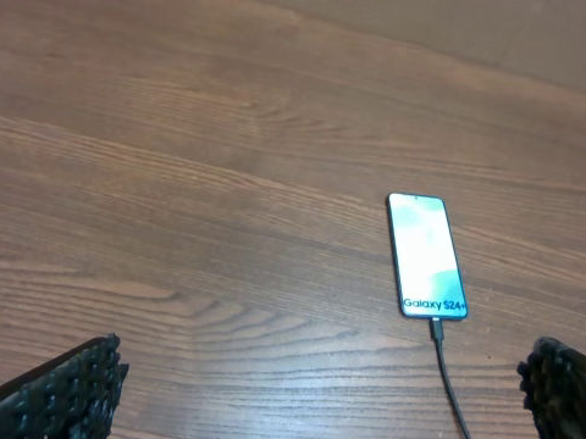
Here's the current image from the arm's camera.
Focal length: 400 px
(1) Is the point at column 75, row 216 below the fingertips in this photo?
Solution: no
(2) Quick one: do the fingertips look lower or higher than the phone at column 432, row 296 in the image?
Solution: lower
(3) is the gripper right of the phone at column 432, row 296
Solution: no
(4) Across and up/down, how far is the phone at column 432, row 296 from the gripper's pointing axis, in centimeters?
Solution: 13.2 cm right, 19.0 cm down
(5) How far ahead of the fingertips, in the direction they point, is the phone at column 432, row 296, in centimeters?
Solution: 27.7 cm
